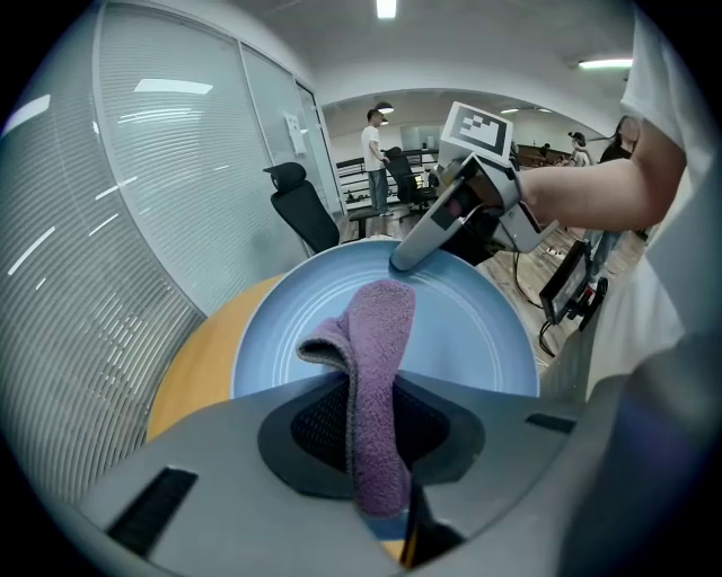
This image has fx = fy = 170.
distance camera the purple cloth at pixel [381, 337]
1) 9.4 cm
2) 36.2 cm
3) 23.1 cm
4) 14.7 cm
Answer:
1)
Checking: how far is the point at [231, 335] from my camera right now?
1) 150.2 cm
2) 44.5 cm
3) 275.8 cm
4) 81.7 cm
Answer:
2)
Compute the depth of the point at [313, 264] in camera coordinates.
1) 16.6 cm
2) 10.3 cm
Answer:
1)
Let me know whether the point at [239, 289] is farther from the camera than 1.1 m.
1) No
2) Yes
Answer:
1)
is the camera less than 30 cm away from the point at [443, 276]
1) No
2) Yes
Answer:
2)
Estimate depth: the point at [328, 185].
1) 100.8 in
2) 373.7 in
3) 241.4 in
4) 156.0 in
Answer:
1)
